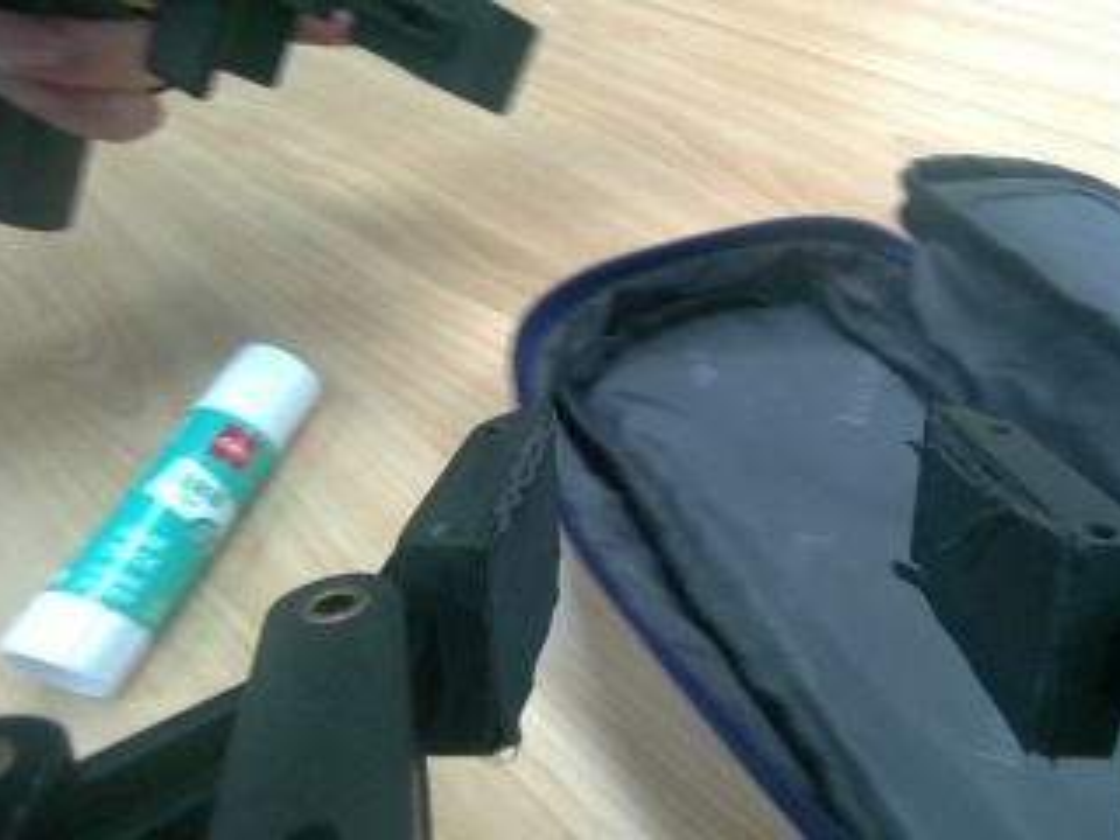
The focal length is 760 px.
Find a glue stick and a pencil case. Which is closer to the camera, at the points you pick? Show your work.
Glue stick: at (78, 638), depth ≈ 16.7 cm
Pencil case: at (743, 358), depth ≈ 22.7 cm
Depths: 16.7 < 22.7
Answer: glue stick
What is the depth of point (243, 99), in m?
0.381
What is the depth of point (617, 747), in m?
0.165
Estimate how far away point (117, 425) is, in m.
0.237
